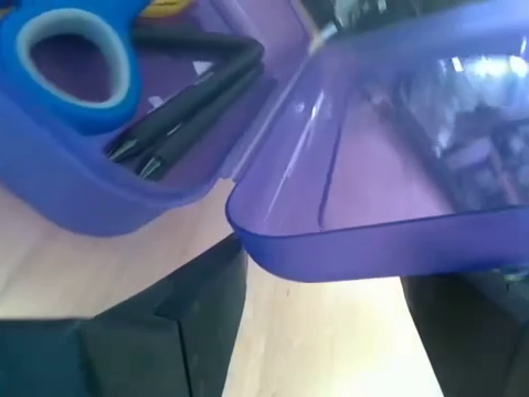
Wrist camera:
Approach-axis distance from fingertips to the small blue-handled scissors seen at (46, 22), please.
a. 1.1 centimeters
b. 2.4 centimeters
b.
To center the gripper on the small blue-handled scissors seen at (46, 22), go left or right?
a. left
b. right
a.
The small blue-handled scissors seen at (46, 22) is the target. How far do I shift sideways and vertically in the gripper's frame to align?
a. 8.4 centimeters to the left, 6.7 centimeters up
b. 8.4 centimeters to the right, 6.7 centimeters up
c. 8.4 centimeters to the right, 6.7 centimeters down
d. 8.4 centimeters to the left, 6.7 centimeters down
a.
